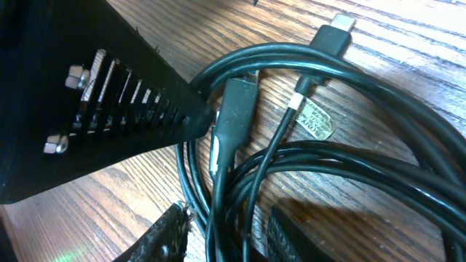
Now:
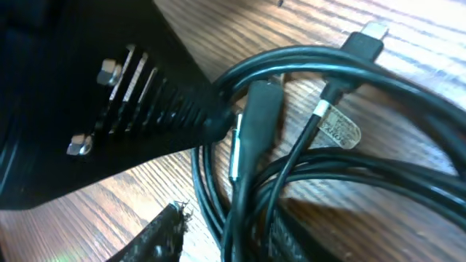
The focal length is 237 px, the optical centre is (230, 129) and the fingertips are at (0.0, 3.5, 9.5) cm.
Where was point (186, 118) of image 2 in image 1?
[165, 117]
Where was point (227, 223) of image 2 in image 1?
[210, 214]
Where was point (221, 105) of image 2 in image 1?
[200, 103]
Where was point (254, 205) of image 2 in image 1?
[234, 197]
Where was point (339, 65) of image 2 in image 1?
[305, 61]
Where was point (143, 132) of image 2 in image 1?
[122, 130]
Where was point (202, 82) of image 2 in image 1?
[175, 82]
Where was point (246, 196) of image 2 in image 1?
[223, 188]
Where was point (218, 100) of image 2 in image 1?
[196, 98]
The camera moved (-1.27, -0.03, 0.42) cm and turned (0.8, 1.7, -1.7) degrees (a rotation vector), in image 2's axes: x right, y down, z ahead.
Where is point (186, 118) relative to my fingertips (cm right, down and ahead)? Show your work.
Same point in image 1: (165, 117)
Lens distortion: small
With the camera's turn undone = (165, 117) rotated by (-0.8, -1.7, 1.7) degrees = (158, 118)
Parallax in x = 158 - 186 = -28 px
Pixels from centre = 158 - 230 = -72 px
Depth = (focal length · move right - pixels from centre · move ahead) / parallax = (237 · (-1.27) - (-72) · 0.42) / (-28) = (-300.99 - (-30.24)) / (-28) = -270.75 / (-28) = 9.7 cm
Right of the camera = (x - centre x) · depth / focal length = (186 - 230) · 9.7 / 237 = -1.8 cm
Down from the camera = (y - centre y) · depth / focal length = (118 - 129) · 9.7 / 237 = -0.5 cm
Offset = (right, down, depth) - fingertips = (-1.8, -0.5, 9.7) - (0.0, 3.5, 9.5) = (-1.8, -4.0, 0.2) cm
Between the fingers? no
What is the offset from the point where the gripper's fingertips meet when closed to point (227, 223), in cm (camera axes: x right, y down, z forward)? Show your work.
Same point in image 1: (210, 214)
Lens distortion: small
With the camera's turn undone = (210, 214) rotated by (-0.8, -1.7, 1.7) degrees = (200, 217)
Parallax in x = 200 - 227 = -27 px
Pixels from centre = 200 - 230 = -30 px
Depth = (focal length · move right - pixels from centre · move ahead) / parallax = (237 · (-1.27) - (-30) · 0.42) / (-27) = (-300.99 - (-12.6)) / (-27) = -288.39 / (-27) = 10.7 cm
Right of the camera = (x - centre x) · depth / focal length = (227 - 230) · 10.7 / 237 = -0.1 cm
Down from the camera = (y - centre y) · depth / focal length = (223 - 129) · 10.7 / 237 = 4.2 cm
Offset = (right, down, depth) - fingertips = (-0.1, 4.2, 10.7) - (0.0, 3.5, 9.5) = (-0.1, 0.7, 1.2) cm
Between the fingers? maybe
